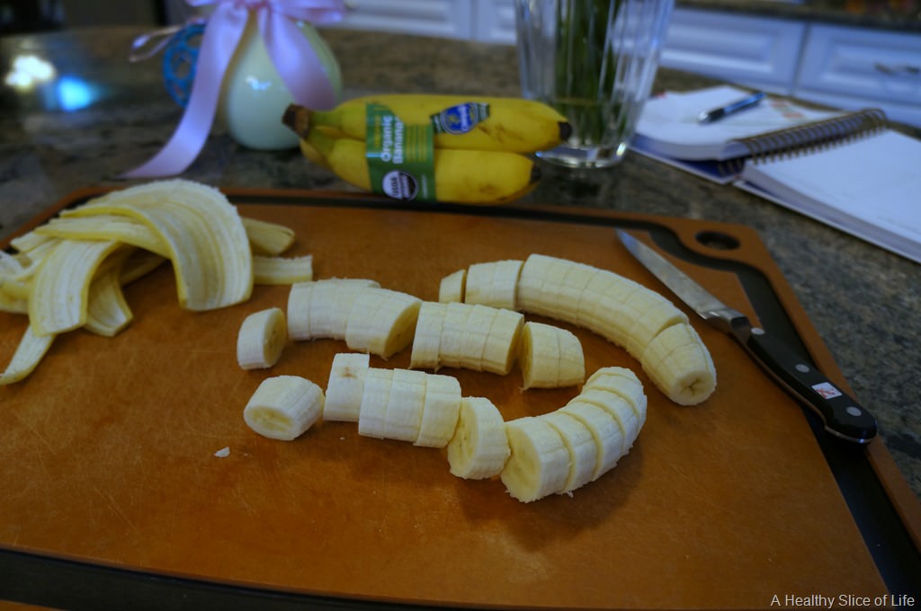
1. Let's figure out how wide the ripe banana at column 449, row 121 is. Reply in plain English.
The width across the ripe banana at column 449, row 121 works out to 1.2 in.
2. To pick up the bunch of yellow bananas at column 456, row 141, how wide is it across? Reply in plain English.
For the bunch of yellow bananas at column 456, row 141, the width is 2.6 in.
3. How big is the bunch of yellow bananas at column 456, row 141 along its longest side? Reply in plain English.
Measured end to end, the bunch of yellow bananas at column 456, row 141 is approximately 7.0 in.
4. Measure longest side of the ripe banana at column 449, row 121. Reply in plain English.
The actual length of the ripe banana at column 449, row 121 is close to 7.1 in.
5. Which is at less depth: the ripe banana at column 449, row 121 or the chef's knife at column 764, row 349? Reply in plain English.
From the camera's viewpoint, the closer of the ripe banana at column 449, row 121 and the chef's knife at column 764, row 349 is the chef's knife.
